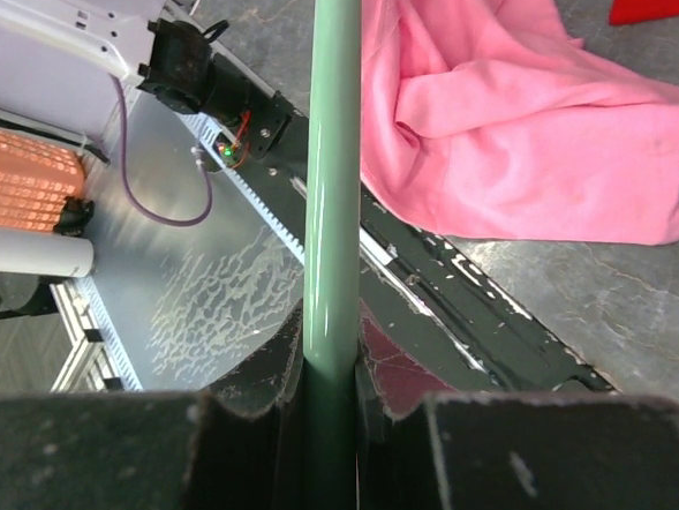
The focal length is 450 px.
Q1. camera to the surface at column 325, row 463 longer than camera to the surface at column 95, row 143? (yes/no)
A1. No

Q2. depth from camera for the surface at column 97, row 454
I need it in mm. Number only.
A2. 31

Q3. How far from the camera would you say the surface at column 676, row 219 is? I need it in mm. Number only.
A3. 307

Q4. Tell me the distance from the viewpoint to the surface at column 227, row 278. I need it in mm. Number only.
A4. 585

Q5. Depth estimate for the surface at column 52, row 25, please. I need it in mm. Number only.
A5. 426

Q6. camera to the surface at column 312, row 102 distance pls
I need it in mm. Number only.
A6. 103

